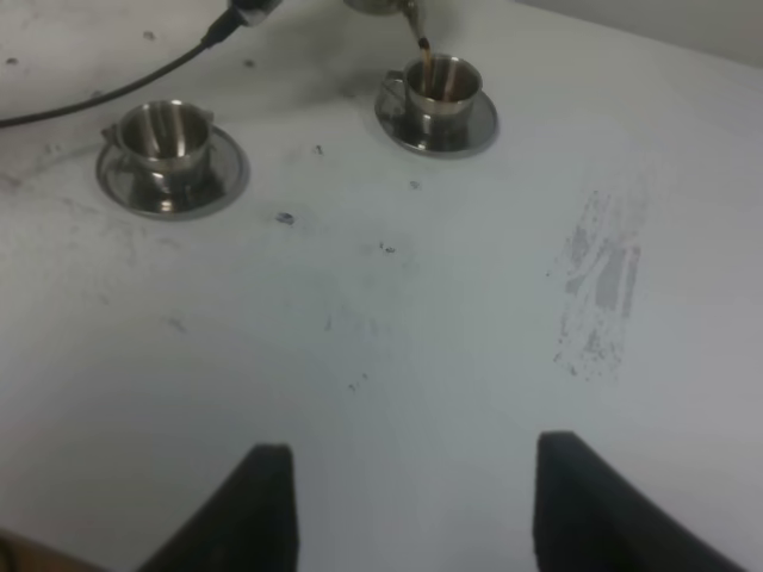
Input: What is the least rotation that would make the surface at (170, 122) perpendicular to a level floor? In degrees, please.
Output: 41
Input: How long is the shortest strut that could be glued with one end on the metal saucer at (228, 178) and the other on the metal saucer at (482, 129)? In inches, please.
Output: 4.2
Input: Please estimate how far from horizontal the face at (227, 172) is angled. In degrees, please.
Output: 25
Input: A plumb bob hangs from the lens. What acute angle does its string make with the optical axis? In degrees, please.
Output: 39
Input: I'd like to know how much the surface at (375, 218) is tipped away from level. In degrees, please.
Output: 0
